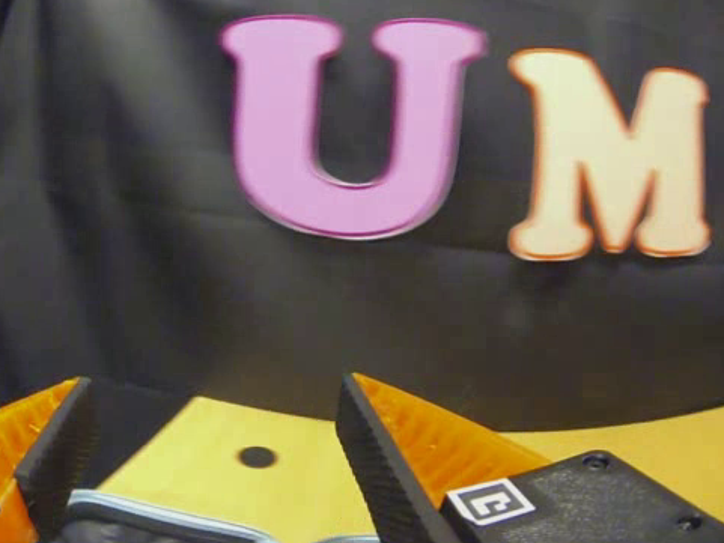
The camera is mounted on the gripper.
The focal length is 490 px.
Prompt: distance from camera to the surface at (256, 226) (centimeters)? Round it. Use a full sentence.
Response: Along the camera's viewing axis, the surface at (256, 226) is 60 cm out.

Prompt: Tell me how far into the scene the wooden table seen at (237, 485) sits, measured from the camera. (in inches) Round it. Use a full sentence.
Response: Relative to the camera, the wooden table seen at (237, 485) sits at a depth of 21 in.

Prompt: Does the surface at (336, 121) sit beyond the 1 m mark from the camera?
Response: No

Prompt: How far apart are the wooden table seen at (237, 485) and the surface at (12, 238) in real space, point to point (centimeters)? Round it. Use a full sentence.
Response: From the wooden table seen at (237, 485) to the surface at (12, 238) it is 51 cm.

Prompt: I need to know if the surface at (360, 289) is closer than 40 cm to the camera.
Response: No

